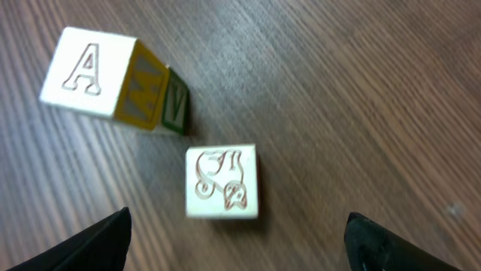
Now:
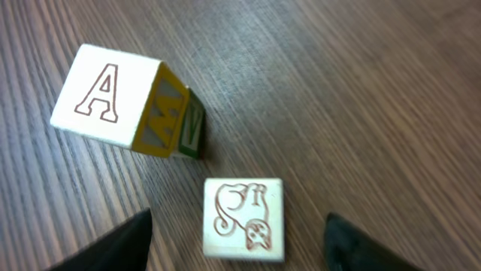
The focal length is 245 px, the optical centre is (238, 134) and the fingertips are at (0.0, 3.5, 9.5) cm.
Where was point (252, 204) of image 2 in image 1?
[229, 168]
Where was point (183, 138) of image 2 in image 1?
[166, 114]
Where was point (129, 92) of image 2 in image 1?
[110, 68]
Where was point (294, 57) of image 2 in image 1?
[271, 35]
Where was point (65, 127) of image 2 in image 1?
[55, 102]
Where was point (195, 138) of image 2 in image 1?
[180, 115]
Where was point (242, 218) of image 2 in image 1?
[220, 181]
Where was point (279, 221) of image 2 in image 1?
[254, 182]
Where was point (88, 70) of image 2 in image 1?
[72, 50]
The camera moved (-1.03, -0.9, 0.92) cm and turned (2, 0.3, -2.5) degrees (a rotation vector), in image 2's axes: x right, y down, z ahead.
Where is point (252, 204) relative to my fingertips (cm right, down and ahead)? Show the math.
In image 1: (229, 168)
Lens distortion: small
With the camera's turn undone = (229, 168) rotated by (-2, -0.3, 2.5) degrees = (226, 176)
Disparity in y = 176 - 204 = -28 px
Pixels from centre = 176 - 134 = 42 px
Depth = (focal length × move down - pixels from centre × move ahead) / disparity = (245 × (-0.9) - 42 × 0.92) / (-28) = (-220.5 - 38.64) / (-28) = -259.14 / (-28) = 9.3 cm
Right of the camera = (x - centre x) × depth / focal length = (252 - 238) × 9.3 / 245 = 0.5 cm
Down from the camera = (y - centre y) × depth / focal length = (204 - 134) × 9.3 / 245 = 2.7 cm
Offset = (right, down, depth) - fingertips = (0.5, 2.7, 9.3) - (0.0, 3.5, 9.5) = (0.5, -0.8, -0.2) cm
Between the fingers? yes
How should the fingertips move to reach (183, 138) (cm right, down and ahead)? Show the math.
In image 1: (166, 114)
Lens distortion: small
With the camera's turn undone = (166, 114) rotated by (-2, -0.3, 2.5) degrees = (166, 119)
Disparity in y = 119 - 138 = -19 px
Pixels from centre = 119 - 134 = -15 px
Depth = (focal length × move down - pixels from centre × move ahead) / disparity = (245 × (-0.9) - (-15) × 0.92) / (-19) = (-220.5 - (-13.8)) / (-19) = -206.7 / (-19) = 10.9 cm
Right of the camera = (x - centre x) × depth / focal length = (183 - 238) × 10.9 / 245 = -2.4 cm
Down from the camera = (y - centre y) × depth / focal length = (138 - 134) × 10.9 / 245 = 0.2 cm
Offset = (right, down, depth) - fingertips = (-2.4, 0.2, 10.9) - (0.0, 3.5, 9.5) = (-2.4, -3.3, 1.4) cm
Between the fingers? no
